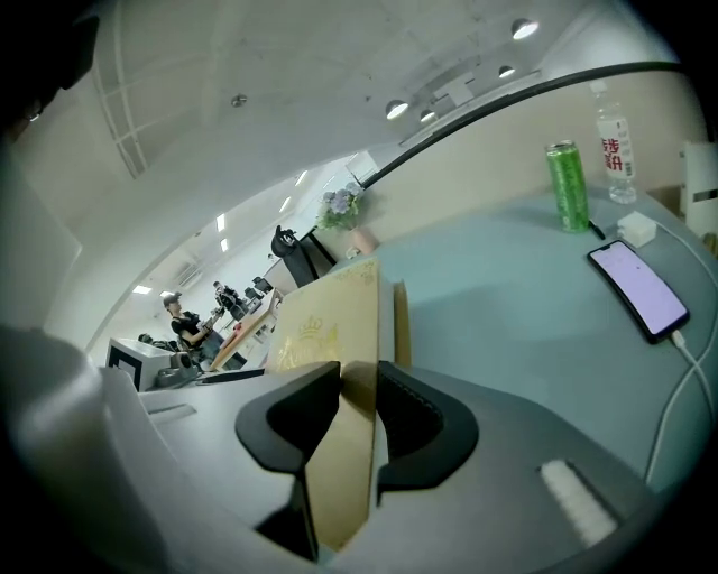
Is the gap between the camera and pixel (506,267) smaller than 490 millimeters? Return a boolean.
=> True
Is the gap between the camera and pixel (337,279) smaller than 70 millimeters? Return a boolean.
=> False
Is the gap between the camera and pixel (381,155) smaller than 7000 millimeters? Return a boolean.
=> True
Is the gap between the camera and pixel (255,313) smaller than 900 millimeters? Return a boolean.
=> False
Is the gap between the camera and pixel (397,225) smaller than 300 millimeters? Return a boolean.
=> False
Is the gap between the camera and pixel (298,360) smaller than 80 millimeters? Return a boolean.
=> False
